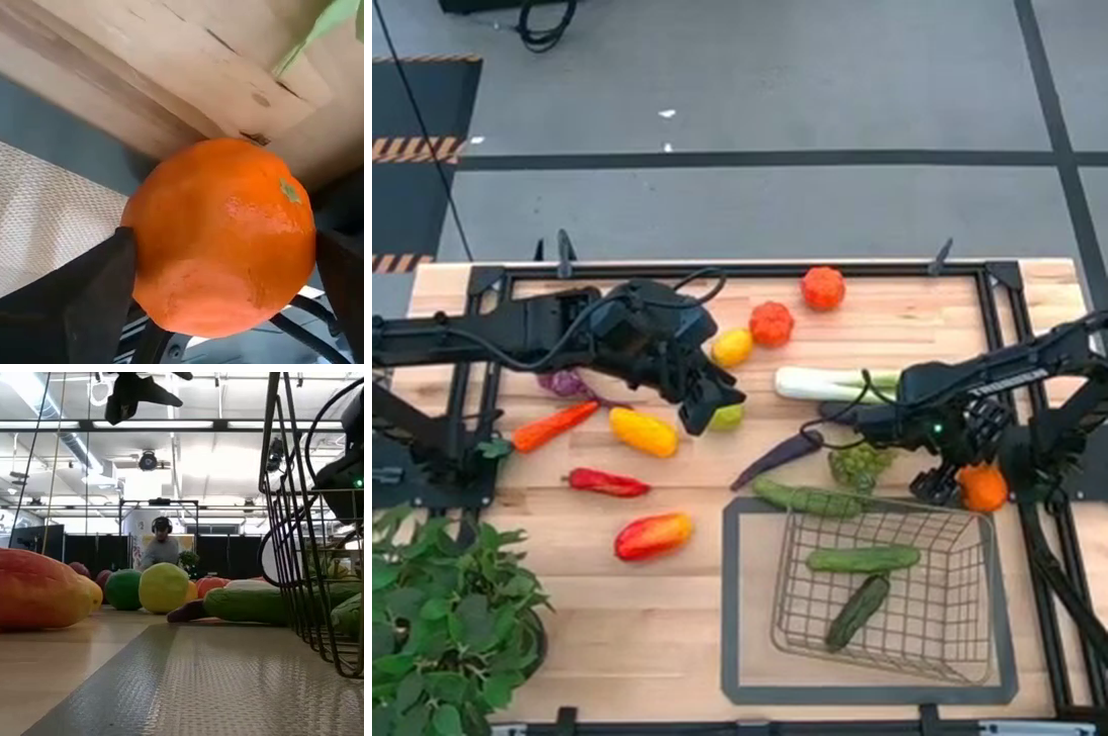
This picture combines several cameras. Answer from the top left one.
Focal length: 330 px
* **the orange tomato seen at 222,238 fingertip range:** 1.8 centimetres
